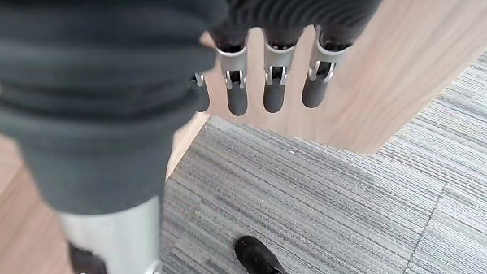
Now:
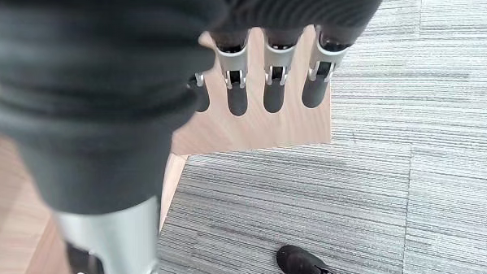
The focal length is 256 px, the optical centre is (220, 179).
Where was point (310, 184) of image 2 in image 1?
[330, 189]
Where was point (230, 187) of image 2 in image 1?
[247, 164]
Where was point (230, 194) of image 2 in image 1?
[245, 172]
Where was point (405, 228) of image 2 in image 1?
[408, 261]
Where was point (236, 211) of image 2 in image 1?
[247, 191]
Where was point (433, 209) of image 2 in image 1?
[441, 253]
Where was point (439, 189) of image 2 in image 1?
[454, 236]
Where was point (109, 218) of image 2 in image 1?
on the gripper
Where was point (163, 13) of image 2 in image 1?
on the gripper
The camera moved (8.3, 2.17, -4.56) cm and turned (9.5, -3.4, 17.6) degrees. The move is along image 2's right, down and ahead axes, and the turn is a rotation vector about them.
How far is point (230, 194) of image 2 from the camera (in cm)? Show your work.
Match in image 1: (245, 172)
Lens distortion: small
Corrected for the turn = (245, 172) rotated by (-9.5, 3.4, -17.6) degrees = (264, 204)
Shift in x = 264 − 230 = 34 px
Pixels from centre = 264 − 220 = 44 px
Depth = (focal length × move right − pixels from centre × move ahead) ÷ shift = (256 × 8.3 − 44 × (-4.56)) ÷ 34 = (2124.8 − (-200.64)) ÷ 34 = 2325.44 ÷ 34 = 68.4 cm
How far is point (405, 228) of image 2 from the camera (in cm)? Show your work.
Match in image 1: (408, 261)
Lens distortion: small
Corrected for the turn = (408, 261) rotated by (-9.5, 3.4, -17.6) degrees = (468, 244)
Shift in x = 468 − 405 = 63 px
Pixels from centre = 468 − 220 = 248 px
Depth = (focal length × move right − pixels from centre × move ahead) ÷ shift = (256 × 8.3 − 248 × (-4.56)) ÷ 63 = (2124.8 − (-1130.88)) ÷ 63 = 3255.68 ÷ 63 = 51.7 cm
